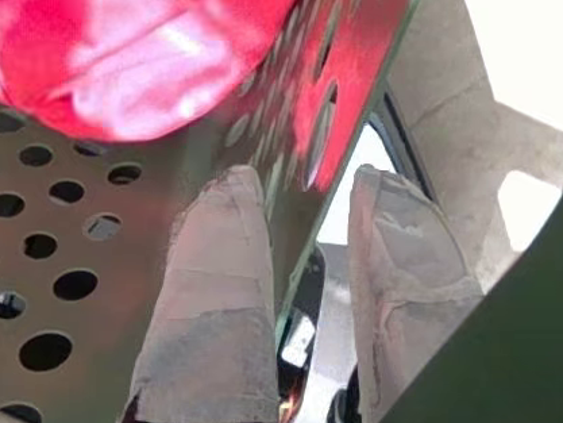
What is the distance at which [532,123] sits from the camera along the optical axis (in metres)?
0.746

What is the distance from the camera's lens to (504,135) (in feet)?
2.477

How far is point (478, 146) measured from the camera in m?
0.763

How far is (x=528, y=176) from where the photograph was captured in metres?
0.772

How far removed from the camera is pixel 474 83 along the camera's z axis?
0.738 metres
